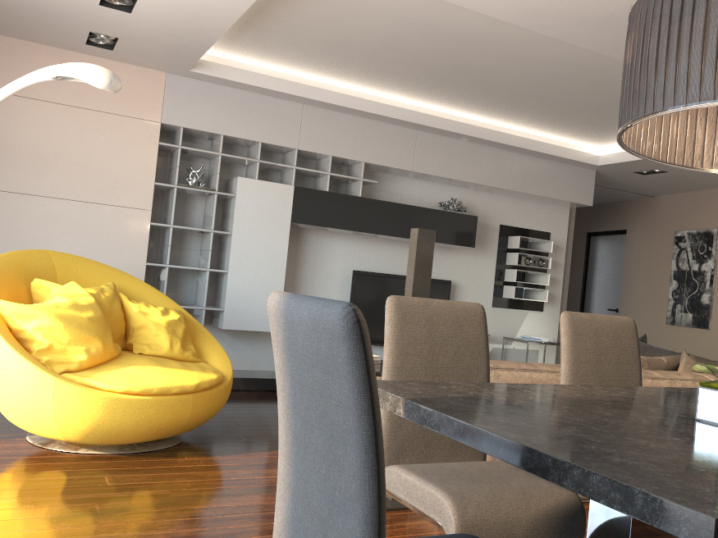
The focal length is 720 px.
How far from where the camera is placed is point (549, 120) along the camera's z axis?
6.63 m

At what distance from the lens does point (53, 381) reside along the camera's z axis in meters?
3.47

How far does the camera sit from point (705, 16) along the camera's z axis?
139cm

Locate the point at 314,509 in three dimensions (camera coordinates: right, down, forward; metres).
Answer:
(-0.07, 0.37, 1.12)

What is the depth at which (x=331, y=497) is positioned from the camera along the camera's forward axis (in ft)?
3.48

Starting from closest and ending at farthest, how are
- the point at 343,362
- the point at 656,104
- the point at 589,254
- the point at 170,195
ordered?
the point at 343,362 < the point at 656,104 < the point at 170,195 < the point at 589,254

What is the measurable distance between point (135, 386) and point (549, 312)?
17.8ft

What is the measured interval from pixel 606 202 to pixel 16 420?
331 inches

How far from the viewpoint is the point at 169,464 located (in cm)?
370

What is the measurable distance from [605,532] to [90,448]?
310cm

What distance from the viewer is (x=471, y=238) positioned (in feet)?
23.4

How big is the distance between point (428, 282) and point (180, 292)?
3.56 metres

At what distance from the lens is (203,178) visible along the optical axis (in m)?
6.44

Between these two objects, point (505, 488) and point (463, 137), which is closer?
point (505, 488)

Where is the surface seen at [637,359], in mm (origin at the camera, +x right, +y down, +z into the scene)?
(1046, 341, 2612)

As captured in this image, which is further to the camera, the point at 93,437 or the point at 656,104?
the point at 93,437

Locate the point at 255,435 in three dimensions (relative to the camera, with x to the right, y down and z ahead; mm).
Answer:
(-625, 1020, 4492)

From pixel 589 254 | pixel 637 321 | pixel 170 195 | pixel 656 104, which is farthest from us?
pixel 589 254

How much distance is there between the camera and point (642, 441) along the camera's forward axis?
1.23 m

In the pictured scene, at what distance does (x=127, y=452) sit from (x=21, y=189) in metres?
2.61

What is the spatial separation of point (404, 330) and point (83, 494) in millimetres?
1757

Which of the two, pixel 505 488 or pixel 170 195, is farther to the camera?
pixel 170 195

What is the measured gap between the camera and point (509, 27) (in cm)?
449
